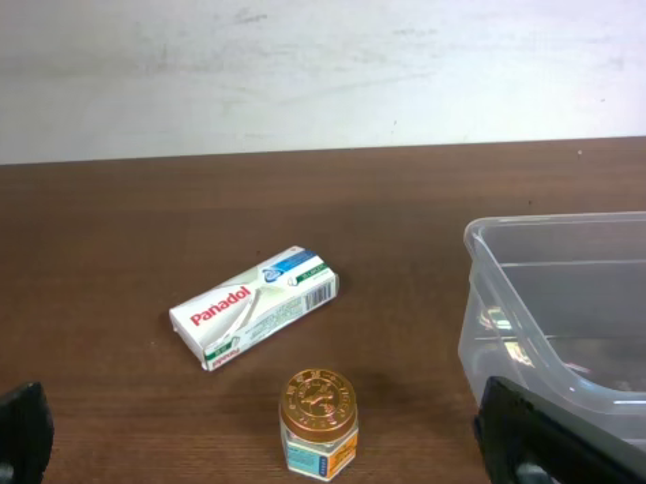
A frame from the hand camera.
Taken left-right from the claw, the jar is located 1 in right.
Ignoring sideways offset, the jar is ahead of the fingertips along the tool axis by 4 in.
